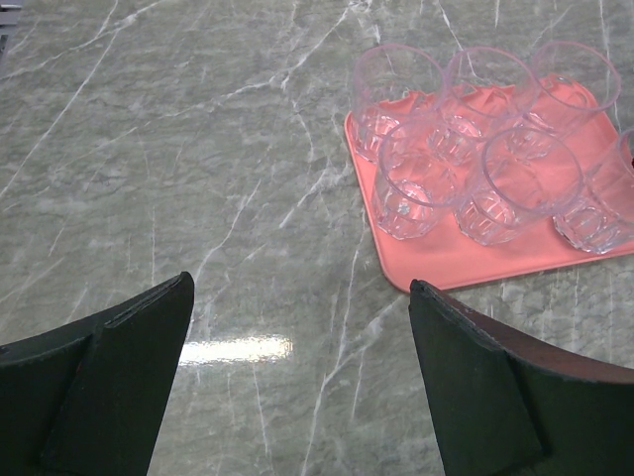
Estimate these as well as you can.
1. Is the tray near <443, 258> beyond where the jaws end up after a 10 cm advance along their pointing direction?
yes
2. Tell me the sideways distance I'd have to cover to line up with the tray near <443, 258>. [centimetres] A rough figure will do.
13 cm to the right
